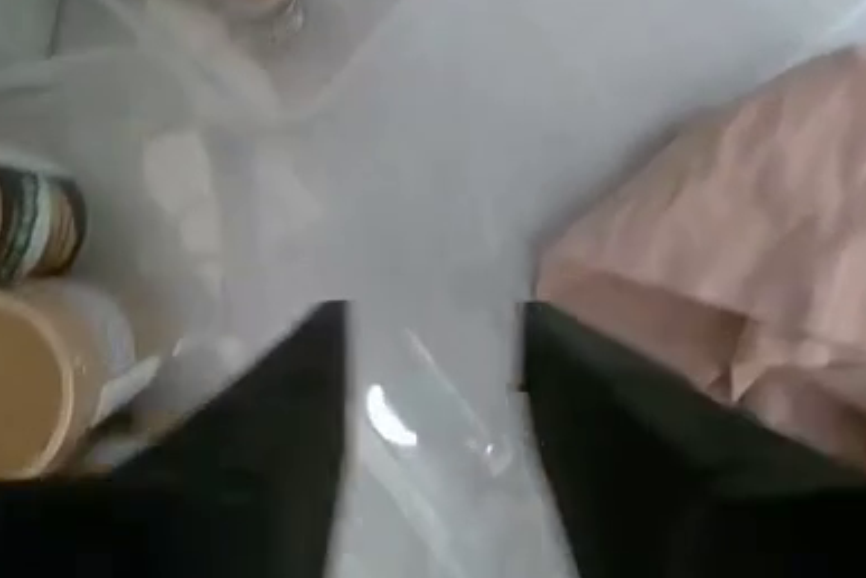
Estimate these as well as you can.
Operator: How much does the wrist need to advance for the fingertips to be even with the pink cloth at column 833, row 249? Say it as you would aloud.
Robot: fifteen centimetres
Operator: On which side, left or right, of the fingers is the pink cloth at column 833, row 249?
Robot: right
